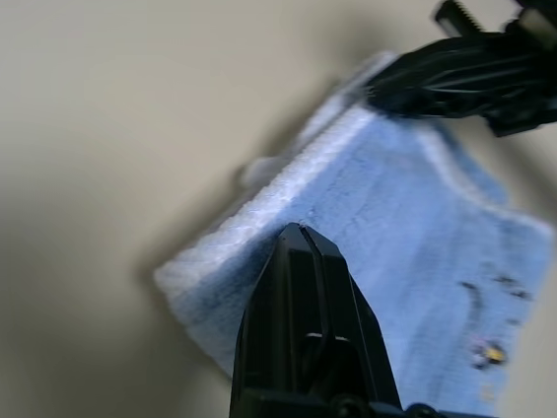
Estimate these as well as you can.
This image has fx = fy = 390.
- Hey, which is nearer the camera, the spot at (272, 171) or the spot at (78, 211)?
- the spot at (78, 211)
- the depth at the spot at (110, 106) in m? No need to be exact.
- 0.16 meters
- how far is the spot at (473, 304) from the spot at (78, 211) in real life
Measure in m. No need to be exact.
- 0.16 meters
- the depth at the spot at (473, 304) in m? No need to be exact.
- 0.16 meters
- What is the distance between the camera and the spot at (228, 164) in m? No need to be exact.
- 0.18 meters
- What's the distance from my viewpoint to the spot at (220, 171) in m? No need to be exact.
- 0.17 meters
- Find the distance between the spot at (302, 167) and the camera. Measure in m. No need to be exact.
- 0.15 meters
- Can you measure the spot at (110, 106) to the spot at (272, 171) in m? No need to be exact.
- 0.07 meters
